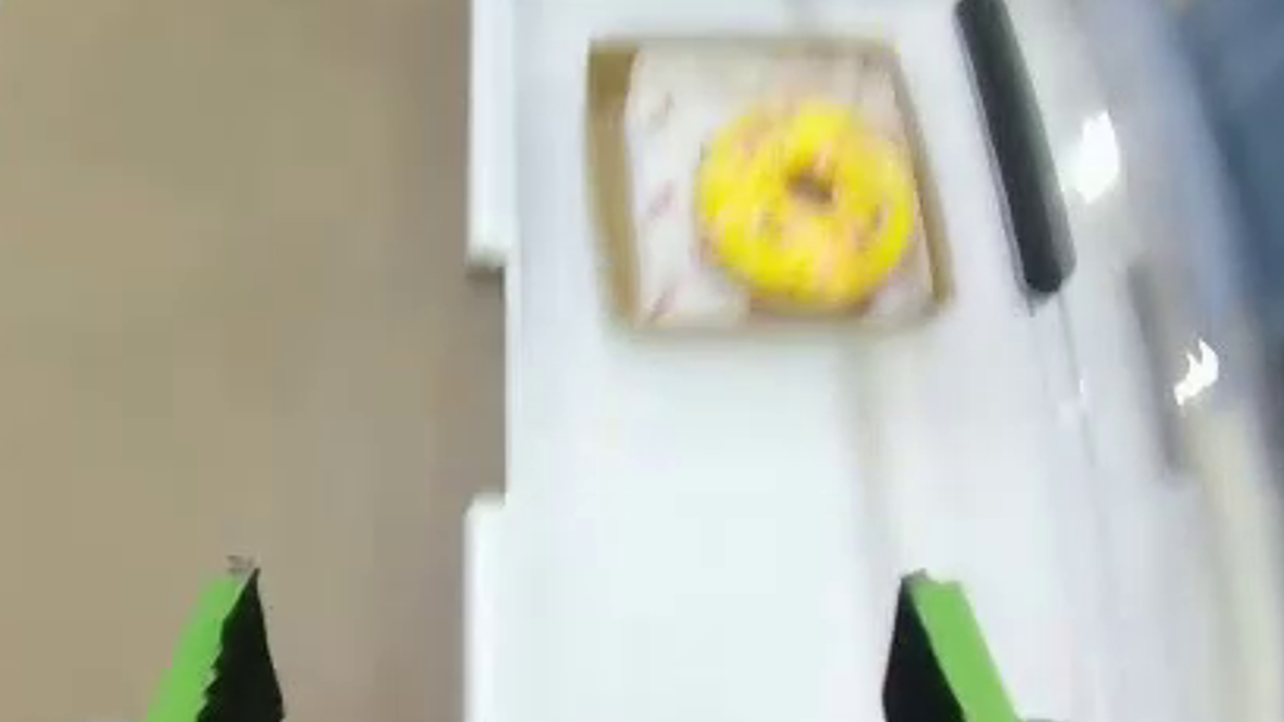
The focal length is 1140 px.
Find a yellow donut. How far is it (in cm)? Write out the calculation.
Position in the image: (808, 202)
Edges: (698, 205), (915, 205)
Span in pixels = 915 − 698 = 217 px
True span ≈ 9.2 cm
Distance from the camera = focal length × true span ÷ span in pixels = 1140 × 9.2 ÷ 217 = 48.3 cm
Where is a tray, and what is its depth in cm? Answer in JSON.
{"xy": [717, 510], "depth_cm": 43.0}
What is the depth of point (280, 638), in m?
0.403
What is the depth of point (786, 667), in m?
0.405
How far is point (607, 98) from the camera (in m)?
0.497
